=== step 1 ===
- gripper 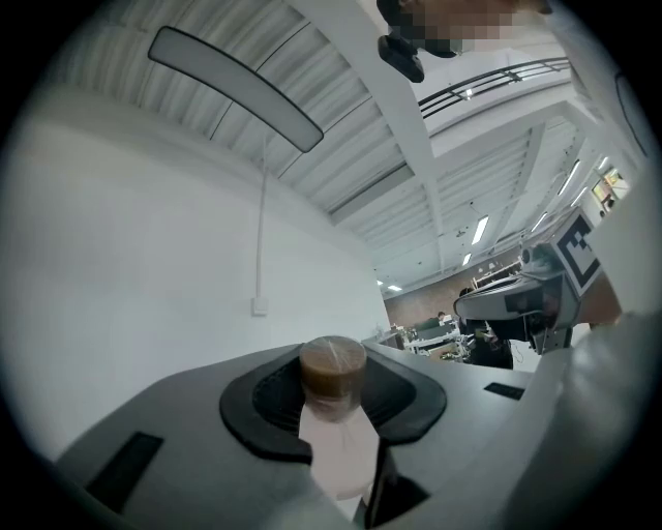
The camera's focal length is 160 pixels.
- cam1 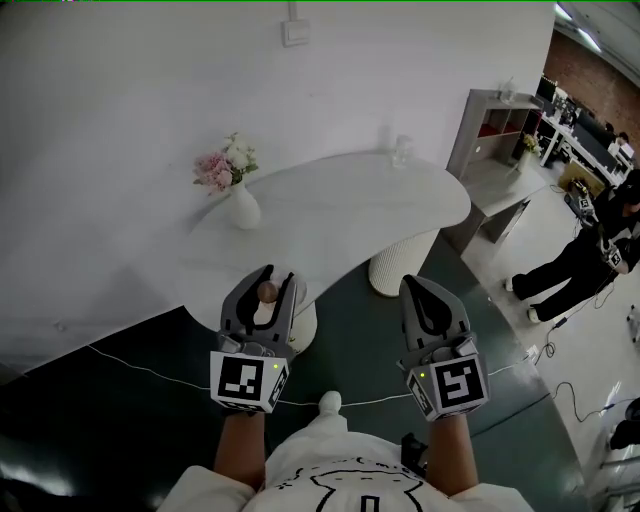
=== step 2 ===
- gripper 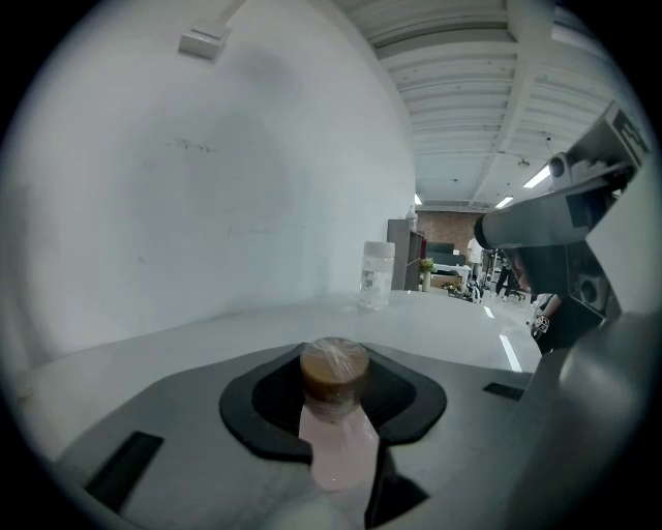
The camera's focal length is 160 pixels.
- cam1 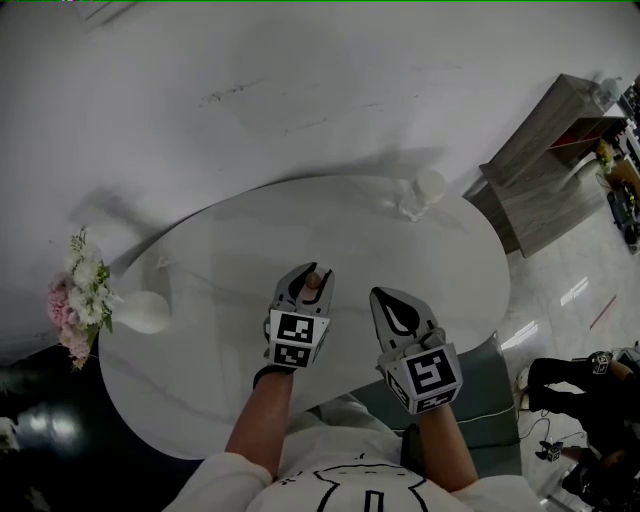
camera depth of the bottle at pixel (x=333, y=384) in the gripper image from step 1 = 0.08 m
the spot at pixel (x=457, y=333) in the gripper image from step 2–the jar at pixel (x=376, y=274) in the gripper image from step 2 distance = 0.19 m
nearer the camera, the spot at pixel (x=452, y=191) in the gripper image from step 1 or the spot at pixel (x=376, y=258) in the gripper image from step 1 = the spot at pixel (x=452, y=191) in the gripper image from step 1
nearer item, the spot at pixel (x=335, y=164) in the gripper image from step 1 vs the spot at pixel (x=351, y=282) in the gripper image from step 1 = the spot at pixel (x=335, y=164) in the gripper image from step 1
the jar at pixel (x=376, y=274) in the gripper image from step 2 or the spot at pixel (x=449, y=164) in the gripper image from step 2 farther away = the spot at pixel (x=449, y=164) in the gripper image from step 2
